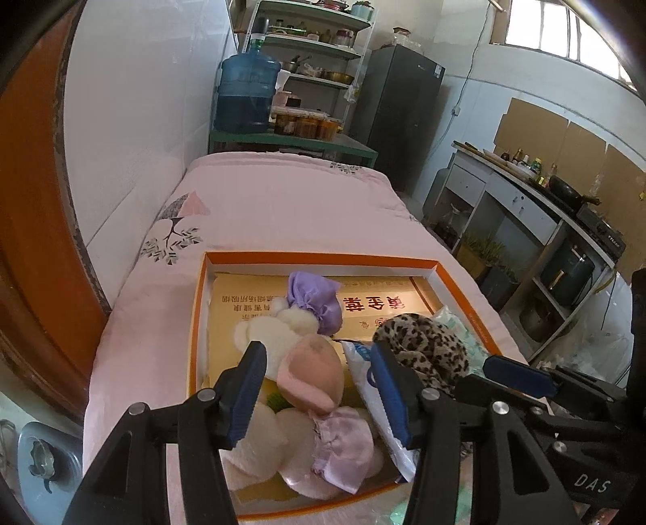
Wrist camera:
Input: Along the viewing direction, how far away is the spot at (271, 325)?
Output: 171 mm
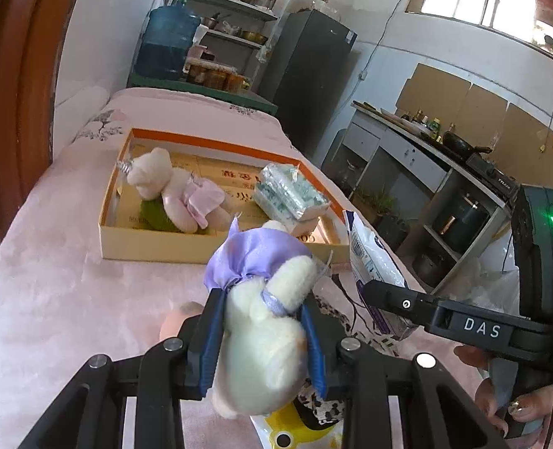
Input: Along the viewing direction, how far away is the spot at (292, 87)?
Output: 2147 mm
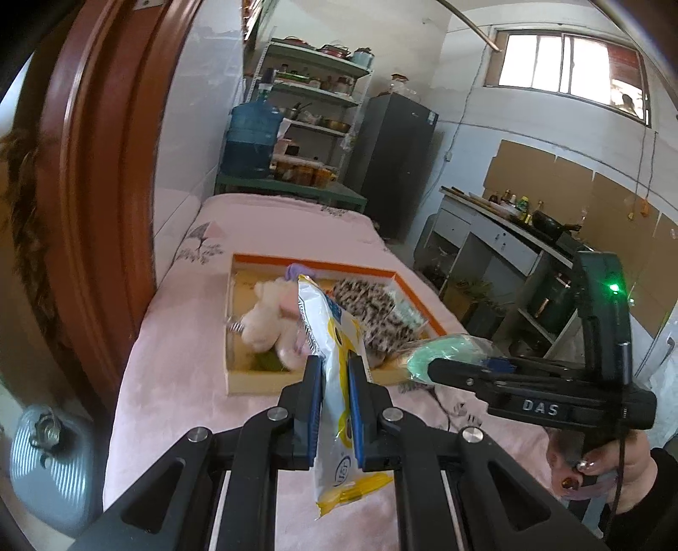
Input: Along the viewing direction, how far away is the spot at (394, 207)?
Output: 2462 mm
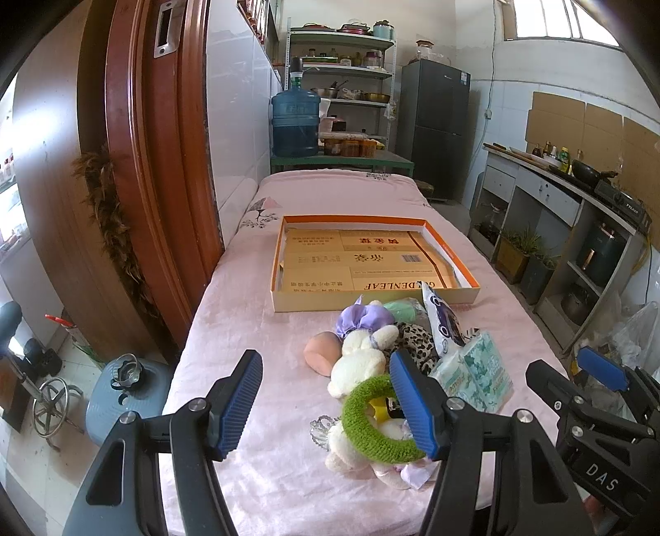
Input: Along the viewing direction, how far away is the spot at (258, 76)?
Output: 677 mm
